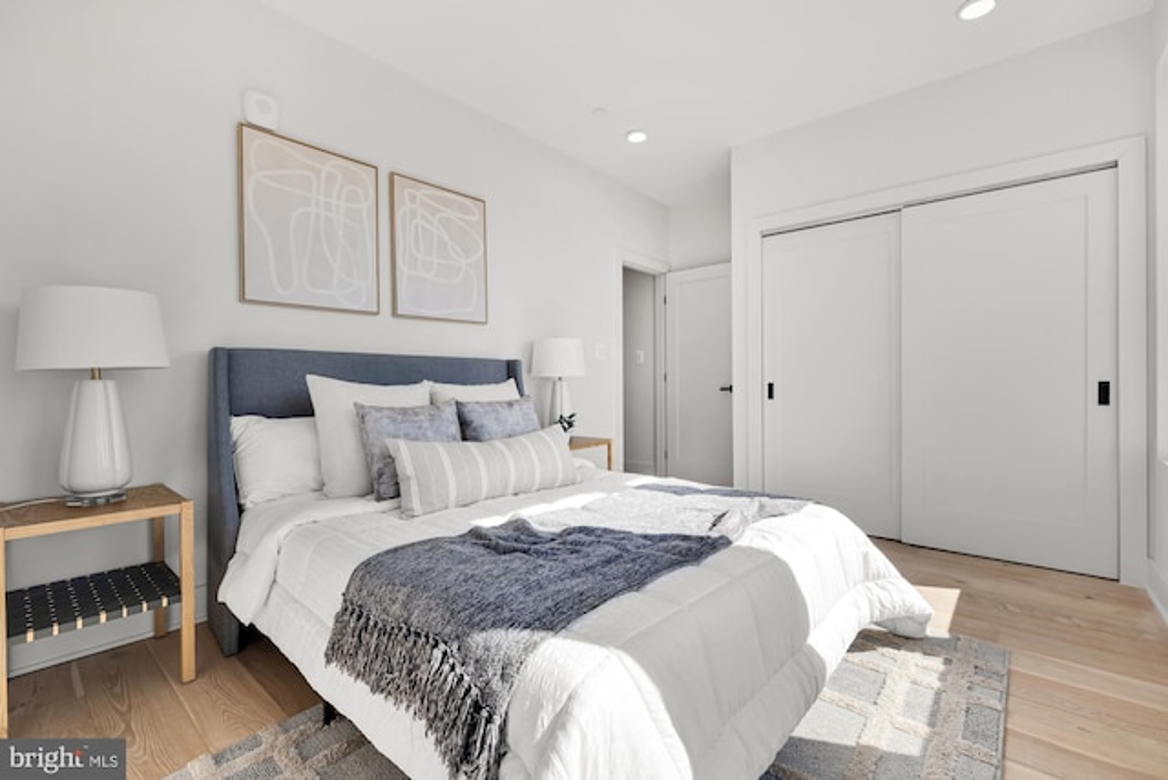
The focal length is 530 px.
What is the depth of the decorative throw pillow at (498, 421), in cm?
247.5
